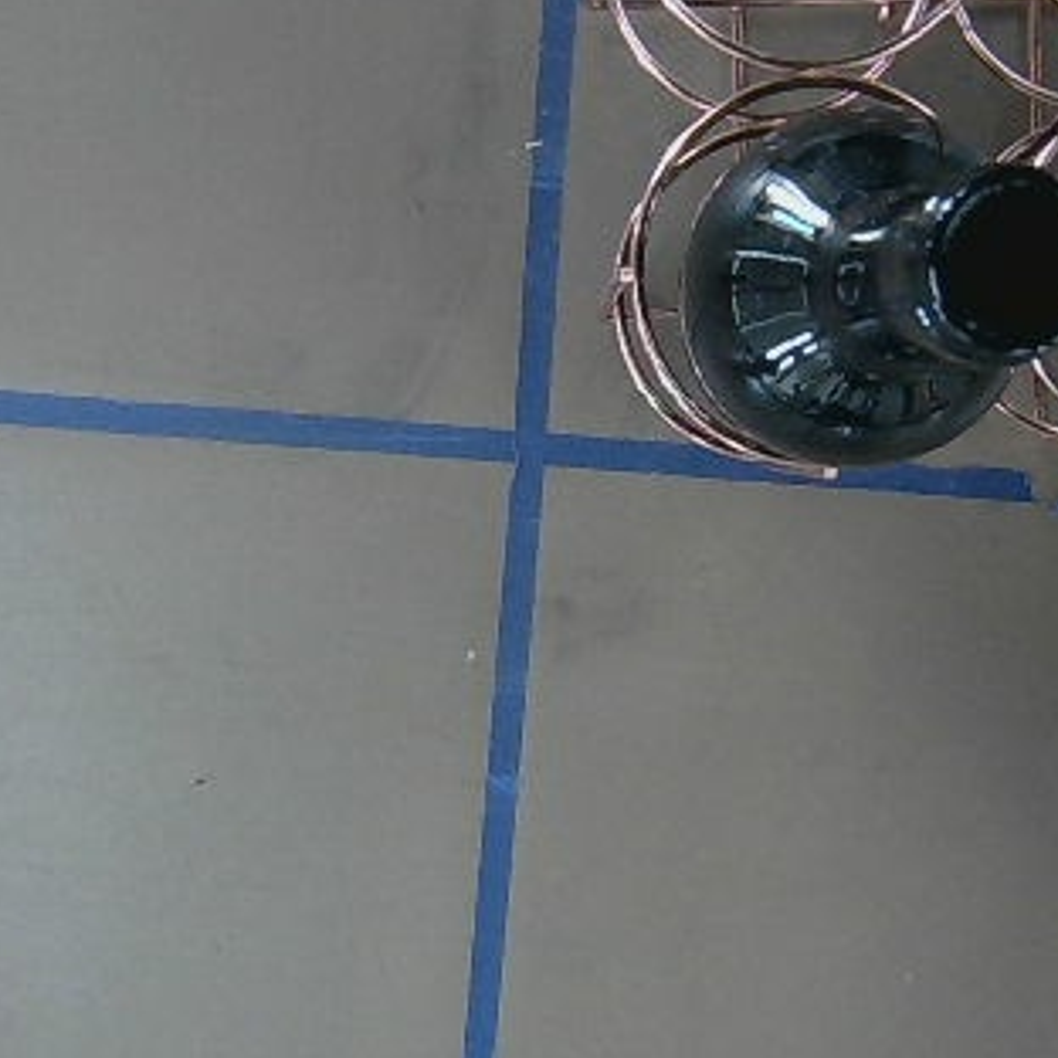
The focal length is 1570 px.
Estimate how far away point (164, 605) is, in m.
0.474
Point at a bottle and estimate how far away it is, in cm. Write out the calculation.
Position in the image: (852, 306)
Edges: (812, 459), (945, 143)
Size in the image = sqrt((945 - 812)^2 + (459 - 143)^2) = 343 px
True size: about 6.6 cm
Distance from the camera = focal length * true size / size in the image = 1570 * 6.6 / 343 = 30.2 cm
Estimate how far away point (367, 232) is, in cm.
46.1
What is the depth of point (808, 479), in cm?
47.5
